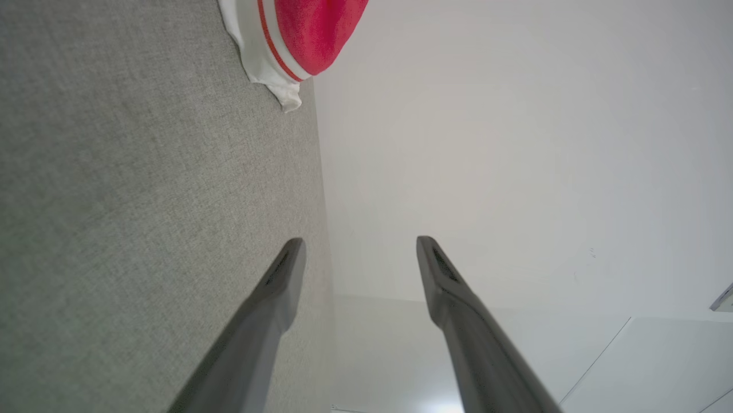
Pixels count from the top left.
* **depth of pixel (191,238):** 16cm.
* **pixel (370,184) depth value:** 61cm.
* **depth difference (pixel (590,49) farther than pixel (287,258)):** 30cm.
* **proximity winner pixel (339,76) vs pixel (255,241):** Pixel (255,241).
* **camera-to-pixel (136,355) distance:** 13cm.
* **dist pixel (287,258) to pixel (590,49):** 53cm.
* **pixel (255,241)–pixel (339,76) distance:** 38cm.
